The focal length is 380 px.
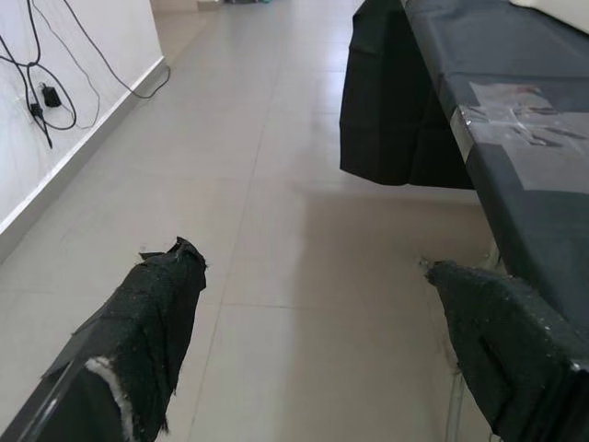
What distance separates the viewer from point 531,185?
0.26 meters

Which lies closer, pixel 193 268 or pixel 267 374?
pixel 193 268

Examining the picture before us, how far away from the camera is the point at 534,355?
2.56 inches

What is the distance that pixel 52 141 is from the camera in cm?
124.4

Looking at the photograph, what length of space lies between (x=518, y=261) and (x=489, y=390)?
17.0cm

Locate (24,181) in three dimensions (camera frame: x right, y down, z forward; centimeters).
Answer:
(-83.5, -12.5, 113.6)

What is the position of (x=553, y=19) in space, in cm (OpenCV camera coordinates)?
(34.6, -27.5, 50.3)

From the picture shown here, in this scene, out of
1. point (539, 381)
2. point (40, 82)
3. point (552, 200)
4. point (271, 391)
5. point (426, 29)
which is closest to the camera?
point (539, 381)

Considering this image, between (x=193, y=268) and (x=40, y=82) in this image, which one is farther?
(x=40, y=82)

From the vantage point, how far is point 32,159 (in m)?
1.16

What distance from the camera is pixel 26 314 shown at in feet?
3.02

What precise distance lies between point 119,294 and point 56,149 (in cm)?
145.0

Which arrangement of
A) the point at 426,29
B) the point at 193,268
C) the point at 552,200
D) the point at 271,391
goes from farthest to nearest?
the point at 271,391
the point at 426,29
the point at 552,200
the point at 193,268

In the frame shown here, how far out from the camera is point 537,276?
0.669 feet

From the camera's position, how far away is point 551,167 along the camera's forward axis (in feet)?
0.91

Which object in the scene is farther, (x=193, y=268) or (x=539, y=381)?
(x=193, y=268)

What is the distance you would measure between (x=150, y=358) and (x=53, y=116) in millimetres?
1460

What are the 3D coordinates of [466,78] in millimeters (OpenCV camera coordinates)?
(178, -152, 392)

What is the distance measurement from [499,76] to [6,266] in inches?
48.75

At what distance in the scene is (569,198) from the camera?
0.25 meters

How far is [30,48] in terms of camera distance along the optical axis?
1.11m

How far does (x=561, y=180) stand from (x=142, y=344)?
11.75 inches

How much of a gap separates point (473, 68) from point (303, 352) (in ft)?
2.27
